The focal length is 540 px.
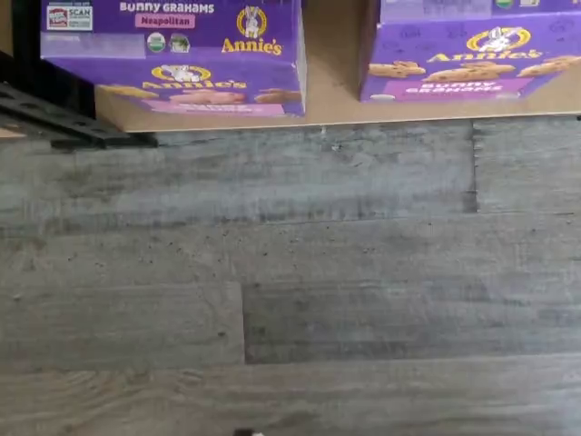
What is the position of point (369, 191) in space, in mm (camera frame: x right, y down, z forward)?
(73, -37, 554)

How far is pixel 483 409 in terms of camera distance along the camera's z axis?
0.55 metres

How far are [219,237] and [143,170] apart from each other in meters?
0.10

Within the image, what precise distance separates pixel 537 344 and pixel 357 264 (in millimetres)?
193

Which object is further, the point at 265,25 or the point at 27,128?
the point at 27,128

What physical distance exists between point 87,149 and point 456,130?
0.38 meters

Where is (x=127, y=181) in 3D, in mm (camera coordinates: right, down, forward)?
(-177, -48, 570)

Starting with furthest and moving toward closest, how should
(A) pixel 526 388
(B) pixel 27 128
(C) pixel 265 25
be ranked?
(A) pixel 526 388
(B) pixel 27 128
(C) pixel 265 25

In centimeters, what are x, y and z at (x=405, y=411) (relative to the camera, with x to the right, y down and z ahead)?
(10.7, 18.4, 55.1)

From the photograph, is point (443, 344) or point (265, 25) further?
point (443, 344)

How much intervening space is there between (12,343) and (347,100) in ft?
1.40

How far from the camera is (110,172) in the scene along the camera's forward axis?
0.57m

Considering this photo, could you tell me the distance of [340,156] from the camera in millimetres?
556

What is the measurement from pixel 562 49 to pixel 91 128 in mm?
360

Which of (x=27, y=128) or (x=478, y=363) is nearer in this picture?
(x=27, y=128)

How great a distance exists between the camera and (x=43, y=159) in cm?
57.6

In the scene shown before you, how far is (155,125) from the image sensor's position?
494 millimetres

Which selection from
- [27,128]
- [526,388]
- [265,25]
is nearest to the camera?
[265,25]

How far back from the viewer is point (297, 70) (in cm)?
30.7

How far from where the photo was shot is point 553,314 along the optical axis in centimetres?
54.2

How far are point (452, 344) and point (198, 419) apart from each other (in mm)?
270

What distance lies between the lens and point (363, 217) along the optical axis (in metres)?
0.55

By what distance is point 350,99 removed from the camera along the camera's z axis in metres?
0.48
